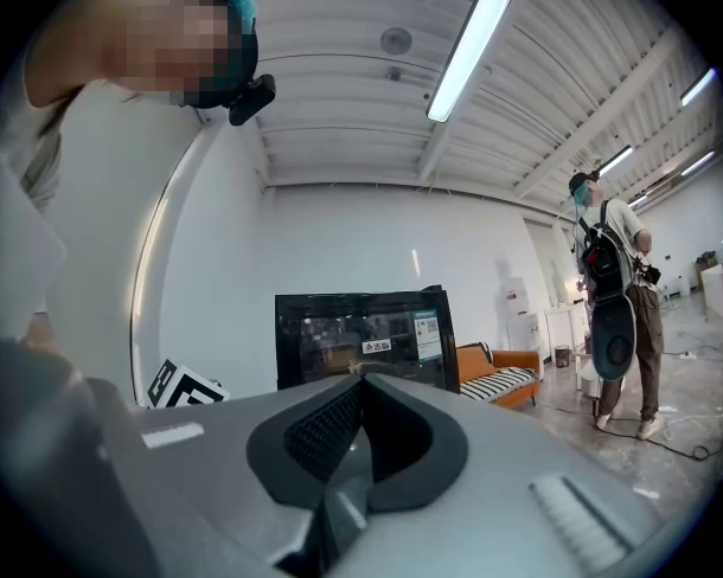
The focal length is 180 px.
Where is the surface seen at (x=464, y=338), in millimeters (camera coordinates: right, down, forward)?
(1107, 535, 1741)

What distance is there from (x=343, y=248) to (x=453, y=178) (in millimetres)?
1894

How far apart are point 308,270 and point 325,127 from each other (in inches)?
58.00

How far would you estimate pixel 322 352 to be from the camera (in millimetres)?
363

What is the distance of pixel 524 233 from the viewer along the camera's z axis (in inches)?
86.45

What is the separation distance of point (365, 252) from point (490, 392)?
1661mm

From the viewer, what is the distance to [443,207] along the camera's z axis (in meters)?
2.107

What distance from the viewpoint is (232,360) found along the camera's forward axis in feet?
3.662

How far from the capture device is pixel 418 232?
1975mm

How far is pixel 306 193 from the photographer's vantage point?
1.962m

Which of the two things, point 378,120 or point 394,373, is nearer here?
point 394,373

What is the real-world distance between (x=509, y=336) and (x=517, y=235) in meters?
1.592

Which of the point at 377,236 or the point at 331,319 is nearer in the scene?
the point at 331,319

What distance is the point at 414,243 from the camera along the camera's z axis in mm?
1936

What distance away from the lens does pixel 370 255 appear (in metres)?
1.855

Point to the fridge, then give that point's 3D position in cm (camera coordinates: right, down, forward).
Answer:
(359, 333), at (-0.4, 9.7, 38.2)

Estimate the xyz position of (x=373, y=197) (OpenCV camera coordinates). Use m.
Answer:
(0.151, -1.126, 2.037)

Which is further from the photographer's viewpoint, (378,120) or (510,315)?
(510,315)
